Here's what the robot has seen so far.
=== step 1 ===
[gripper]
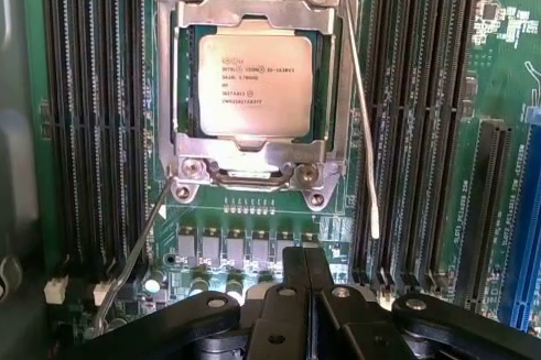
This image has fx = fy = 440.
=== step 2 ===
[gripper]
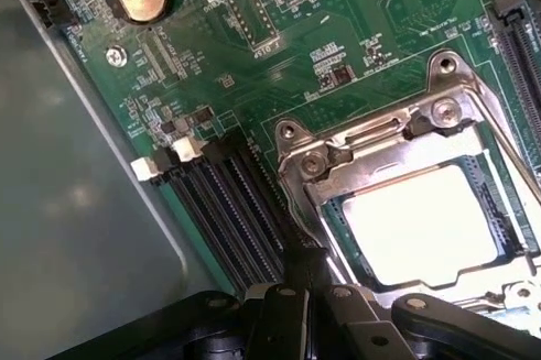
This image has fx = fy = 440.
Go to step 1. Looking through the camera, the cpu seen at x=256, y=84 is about 162 mm away.
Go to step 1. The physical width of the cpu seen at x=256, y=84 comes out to 42 mm.
